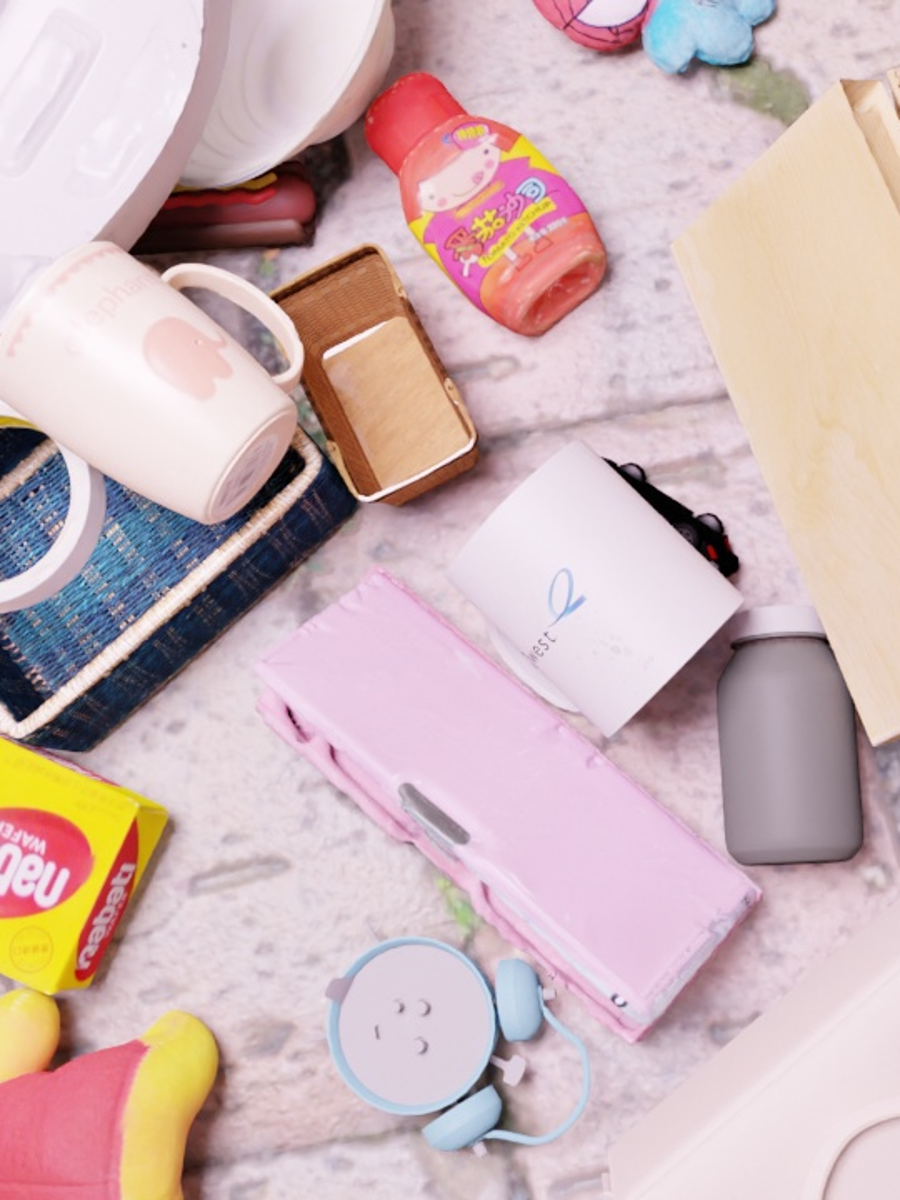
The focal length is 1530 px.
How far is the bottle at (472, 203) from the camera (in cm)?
73.5
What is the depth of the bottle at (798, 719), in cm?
66.3
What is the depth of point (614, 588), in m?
0.62
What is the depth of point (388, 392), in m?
0.68
